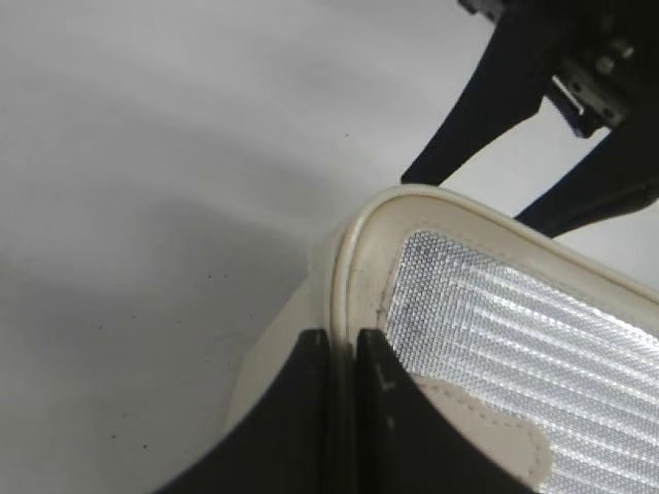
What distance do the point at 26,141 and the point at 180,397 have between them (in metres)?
0.17

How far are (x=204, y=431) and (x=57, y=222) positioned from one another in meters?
0.14

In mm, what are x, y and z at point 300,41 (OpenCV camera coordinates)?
(-22, -140, 378)

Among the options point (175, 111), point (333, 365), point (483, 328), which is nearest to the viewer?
point (333, 365)

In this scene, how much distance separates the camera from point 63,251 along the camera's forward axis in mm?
270

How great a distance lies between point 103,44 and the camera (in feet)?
1.09

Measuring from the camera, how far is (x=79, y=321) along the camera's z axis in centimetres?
25.8

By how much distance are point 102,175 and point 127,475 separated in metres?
0.16

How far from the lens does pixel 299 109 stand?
1.151 feet

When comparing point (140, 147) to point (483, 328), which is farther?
point (140, 147)

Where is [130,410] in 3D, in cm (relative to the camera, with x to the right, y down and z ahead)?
(-9.6, 8.7, 24.6)

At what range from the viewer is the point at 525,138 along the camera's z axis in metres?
0.39

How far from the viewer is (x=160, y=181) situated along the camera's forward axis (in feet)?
0.99

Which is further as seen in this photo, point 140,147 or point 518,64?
point 140,147

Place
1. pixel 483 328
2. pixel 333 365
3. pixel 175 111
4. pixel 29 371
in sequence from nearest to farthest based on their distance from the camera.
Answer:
pixel 333 365 → pixel 483 328 → pixel 29 371 → pixel 175 111

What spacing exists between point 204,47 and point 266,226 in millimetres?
142

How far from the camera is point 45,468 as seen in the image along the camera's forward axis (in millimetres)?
227

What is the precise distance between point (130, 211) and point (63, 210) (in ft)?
0.11

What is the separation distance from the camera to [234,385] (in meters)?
0.26

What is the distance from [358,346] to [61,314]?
0.21 meters

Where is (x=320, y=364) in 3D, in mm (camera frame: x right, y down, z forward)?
(-2, 26, 99)

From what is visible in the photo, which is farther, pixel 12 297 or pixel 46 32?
pixel 46 32

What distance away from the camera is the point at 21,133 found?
293mm
